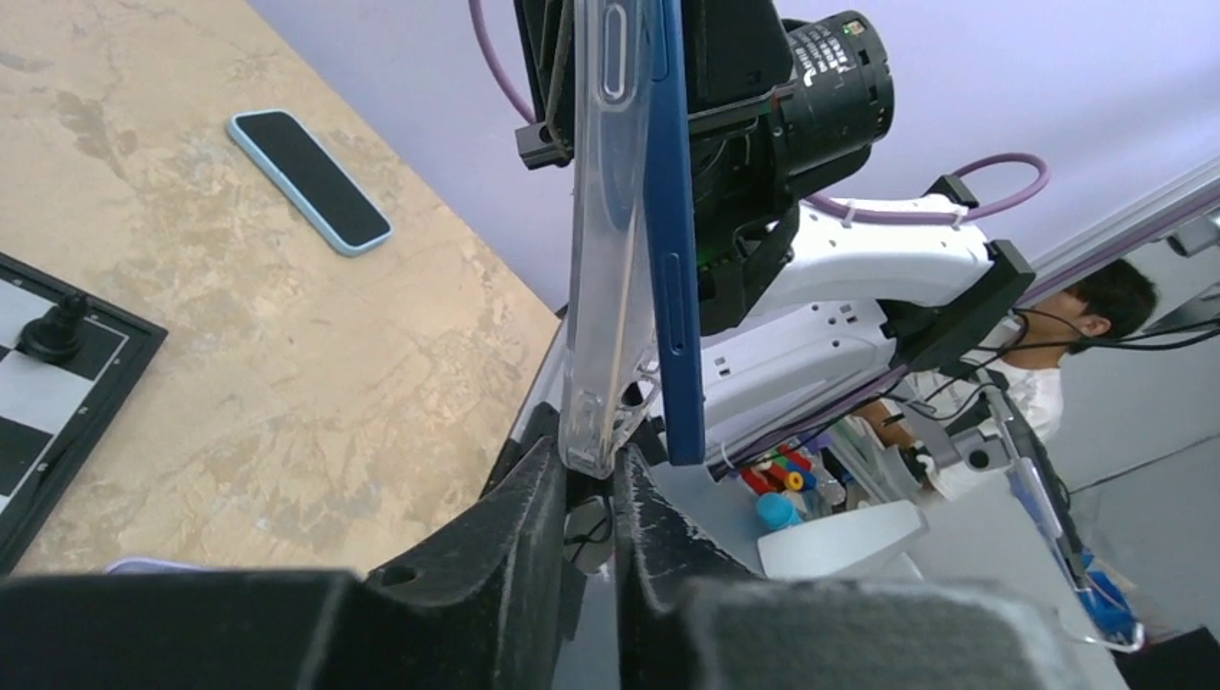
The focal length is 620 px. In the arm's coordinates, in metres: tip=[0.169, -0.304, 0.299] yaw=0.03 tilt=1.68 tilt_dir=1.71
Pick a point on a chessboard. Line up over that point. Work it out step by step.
Chessboard: at (65, 396)
Going straight down, the gripper lands: below the image
Error right in the image ≈ -0.118 m
Error up in the image ≈ 0.130 m
Image right, in the arm's axes = (cos(yaw), sin(yaw)) = (cos(0.03), sin(0.03)) = (1.000, 0.030)
Image up, in the arm's axes = (-sin(yaw), cos(yaw)) = (-0.030, 1.000)
Move = error right * image right + error up * image up = -0.118 * (1.000, 0.030) + 0.130 * (-0.030, 1.000) = (-0.122, 0.126) m
New position = tip + move = (0.169, -0.304) + (-0.122, 0.126) = (0.047, -0.178) m
Distance to move = sqrt((-0.122)^2 + 0.126^2) = 0.175 m
Lined up before moving (within 0.02 m)? 0.175 >= 0.02, so no
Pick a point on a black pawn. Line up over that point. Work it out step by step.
Black pawn: at (48, 334)
Going straight down, the gripper lands: below the image
Error right in the image ≈ -0.142 m
Error up in the image ≈ 0.148 m
Image right, in the arm's axes = (cos(yaw), sin(yaw)) = (cos(0.03), sin(0.03)) = (1.000, 0.030)
Image up, in the arm's axes = (-sin(yaw), cos(yaw)) = (-0.030, 1.000)
Move = error right * image right + error up * image up = -0.142 * (1.000, 0.030) + 0.148 * (-0.030, 1.000) = (-0.146, 0.144) m
New position = tip + move = (0.169, -0.304) + (-0.146, 0.144) = (0.023, -0.160) m
Distance to move = sqrt((-0.146)^2 + 0.144^2) = 0.205 m
Lined up before moving (within 0.02 m)? 0.205 >= 0.02, so no
